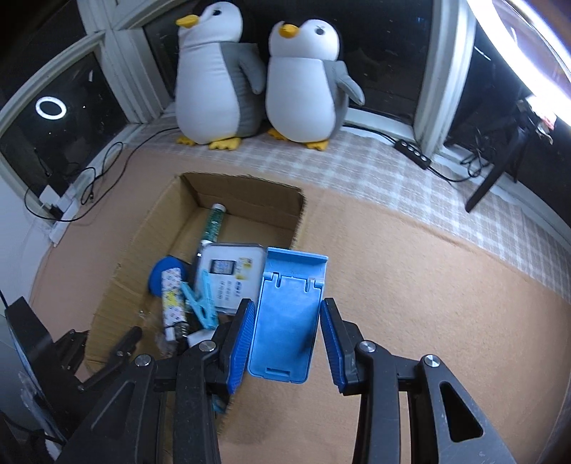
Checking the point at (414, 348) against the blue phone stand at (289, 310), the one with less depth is the blue phone stand at (289, 310).
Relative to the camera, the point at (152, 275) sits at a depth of 227 mm.
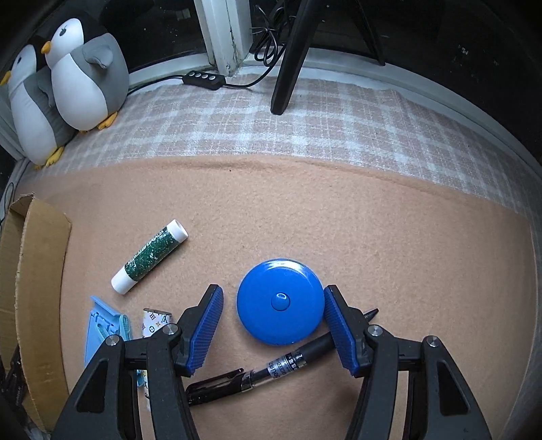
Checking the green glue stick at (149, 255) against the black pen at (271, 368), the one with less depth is the black pen.
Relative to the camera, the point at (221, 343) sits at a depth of 117 mm.
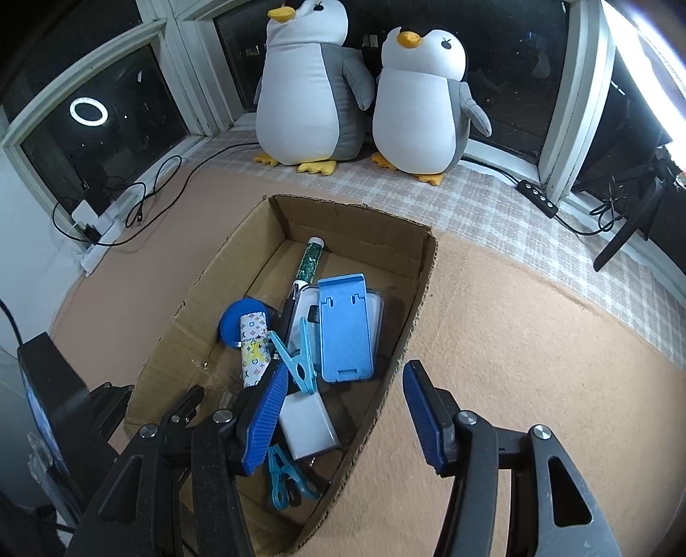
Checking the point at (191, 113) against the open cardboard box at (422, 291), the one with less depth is the open cardboard box at (422, 291).
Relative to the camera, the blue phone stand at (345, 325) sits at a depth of 193 mm.
